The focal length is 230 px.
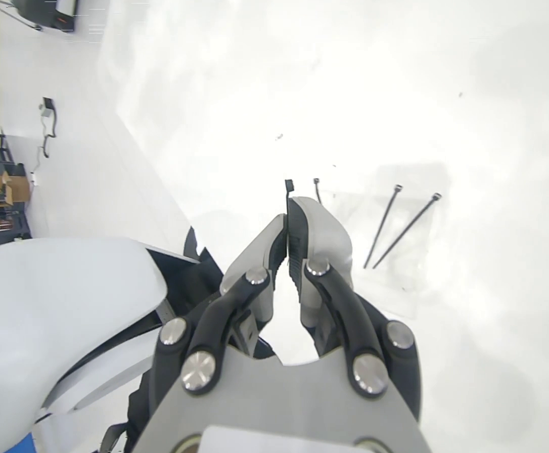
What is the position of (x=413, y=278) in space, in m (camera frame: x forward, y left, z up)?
(0.199, -0.126, -0.046)

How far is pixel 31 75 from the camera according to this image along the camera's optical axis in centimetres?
254.2

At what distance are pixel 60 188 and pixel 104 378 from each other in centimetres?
308.5

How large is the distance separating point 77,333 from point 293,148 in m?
0.341

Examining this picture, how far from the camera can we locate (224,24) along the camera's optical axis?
0.274 m

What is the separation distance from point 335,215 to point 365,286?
0.253 ft

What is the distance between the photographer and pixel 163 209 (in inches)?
61.46

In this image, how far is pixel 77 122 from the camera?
211.4cm

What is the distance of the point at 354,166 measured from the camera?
8.40 inches

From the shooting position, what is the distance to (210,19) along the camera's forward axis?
0.285 m

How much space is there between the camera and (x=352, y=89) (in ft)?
0.663

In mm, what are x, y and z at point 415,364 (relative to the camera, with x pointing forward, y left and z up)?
(63, -39, -38)

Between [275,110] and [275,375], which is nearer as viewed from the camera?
[275,375]

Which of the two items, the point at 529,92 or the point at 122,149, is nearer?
the point at 529,92

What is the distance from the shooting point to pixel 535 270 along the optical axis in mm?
153

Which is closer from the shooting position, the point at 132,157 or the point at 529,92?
the point at 529,92

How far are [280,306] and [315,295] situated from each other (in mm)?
218
